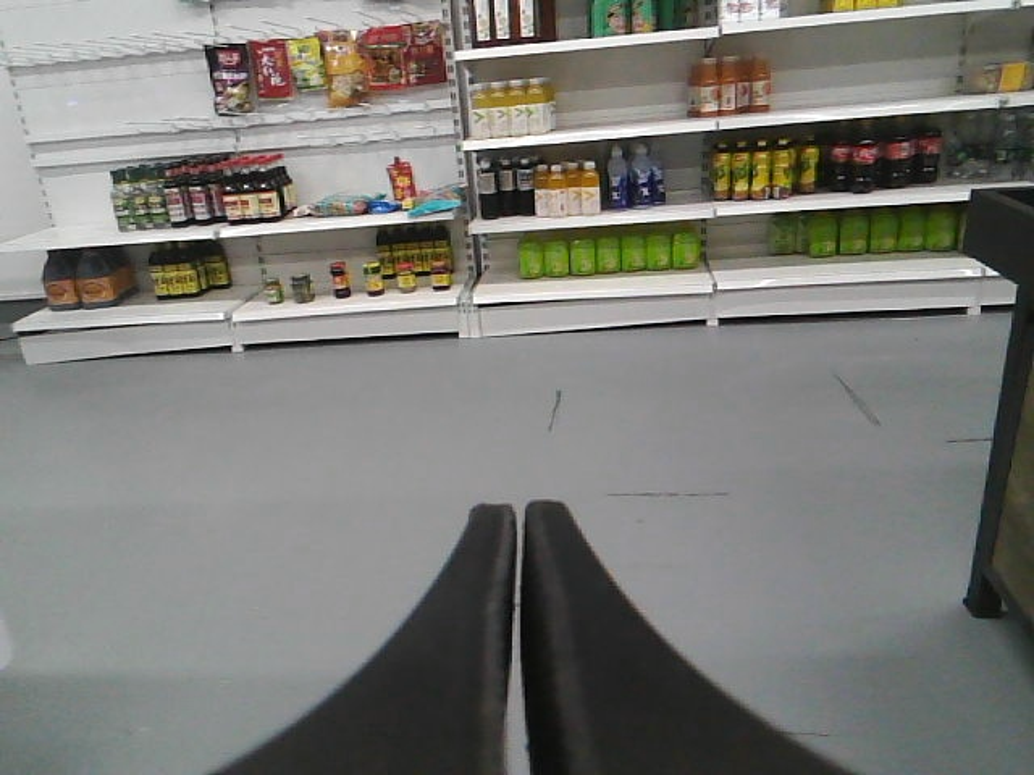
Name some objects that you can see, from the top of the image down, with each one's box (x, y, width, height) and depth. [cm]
1. white store shelf: [456, 26, 263, 35], 273.9 cm
2. red snack bag: [247, 39, 49, 61], 302.8 cm
3. white store shelf: [717, 94, 286, 37], 263.2 cm
4. white store shelf: [462, 118, 255, 34], 275.5 cm
5. orange juice bottle: [580, 160, 21, 55], 282.4 cm
6. orange juice bottle: [564, 161, 18, 55], 283.6 cm
7. orange juice bottle: [548, 163, 19, 53], 284.5 cm
8. white store shelf: [712, 181, 320, 37], 271.3 cm
9. white store shelf: [469, 194, 245, 42], 288.1 cm
10. white store shelf: [0, 224, 218, 29], 323.4 cm
11. green bottle: [620, 232, 26, 39], 300.0 cm
12. green bottle: [519, 239, 25, 40], 304.4 cm
13. small jar: [431, 258, 21, 33], 307.2 cm
14. small jar: [396, 260, 21, 34], 308.5 cm
15. small jar: [330, 262, 21, 37], 305.5 cm
16. small jar: [364, 262, 21, 35], 305.2 cm
17. small jar: [291, 273, 24, 31], 306.2 cm
18. small jar: [263, 278, 21, 27], 312.7 cm
19. white store shelf: [13, 287, 242, 47], 317.4 cm

